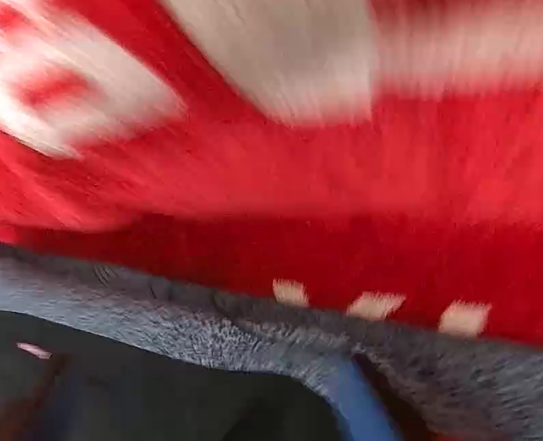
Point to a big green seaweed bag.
Not in view.
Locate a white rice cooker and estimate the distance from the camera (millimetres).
Not visible.
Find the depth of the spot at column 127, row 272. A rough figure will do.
Approximately 213 millimeters.
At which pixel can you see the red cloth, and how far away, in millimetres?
column 356, row 182, 100 millimeters
